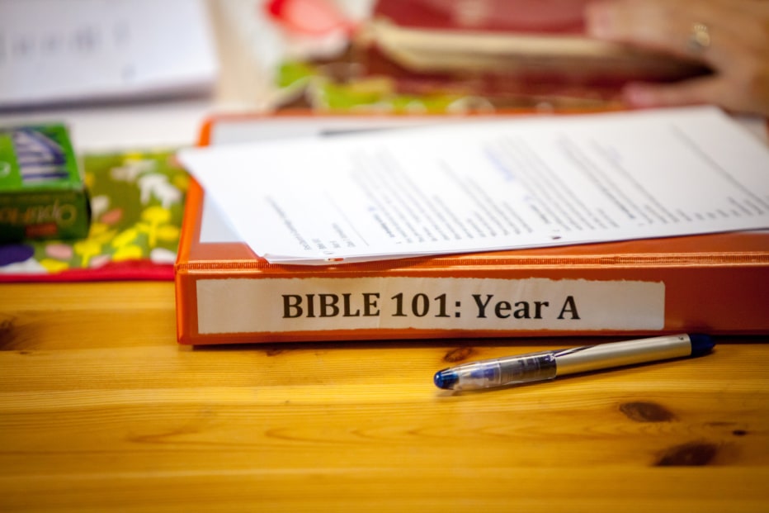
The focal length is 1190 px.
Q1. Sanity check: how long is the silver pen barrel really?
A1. approximately 2.7 in

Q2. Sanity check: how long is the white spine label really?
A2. approximately 9.2 in

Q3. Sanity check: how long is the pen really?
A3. approximately 5.5 in

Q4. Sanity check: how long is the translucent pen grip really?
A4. approximately 2.3 in

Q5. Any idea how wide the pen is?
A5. approximately 0.4 in

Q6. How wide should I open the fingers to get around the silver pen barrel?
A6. approximately 0.5 in

